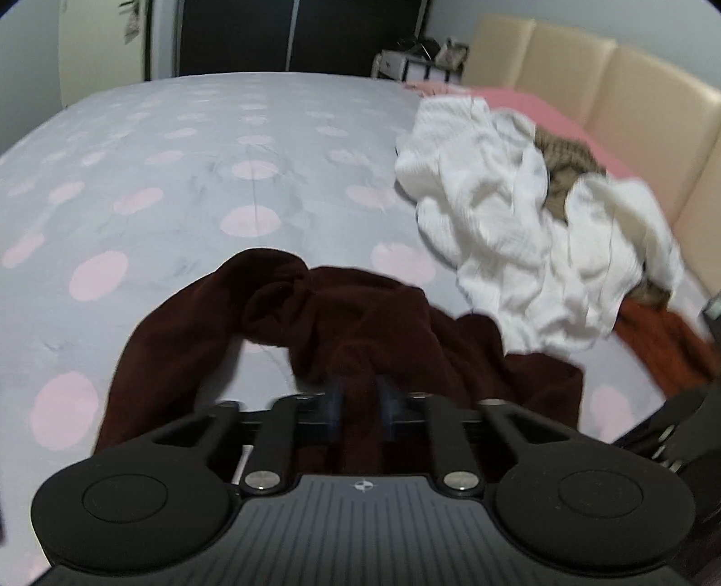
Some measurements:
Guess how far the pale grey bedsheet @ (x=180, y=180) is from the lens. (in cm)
42.0 centimeters

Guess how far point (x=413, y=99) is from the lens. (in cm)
111.3 centimeters

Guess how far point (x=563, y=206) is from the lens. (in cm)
39.9 centimeters

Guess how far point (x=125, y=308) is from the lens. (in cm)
24.9 centimeters

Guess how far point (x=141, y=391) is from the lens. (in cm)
17.3 centimeters

